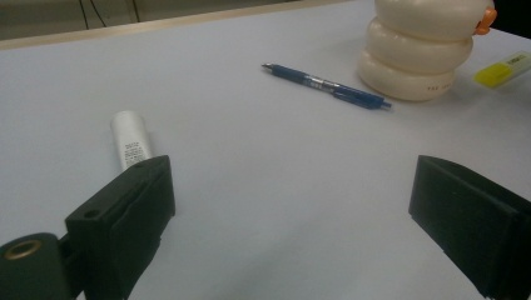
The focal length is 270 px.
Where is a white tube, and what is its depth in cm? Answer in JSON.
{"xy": [129, 134], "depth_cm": 18.9}
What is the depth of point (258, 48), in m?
0.36
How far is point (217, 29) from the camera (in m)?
0.40
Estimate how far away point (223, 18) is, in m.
0.50
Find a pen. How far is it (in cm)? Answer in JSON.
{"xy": [351, 95], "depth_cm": 27.6}
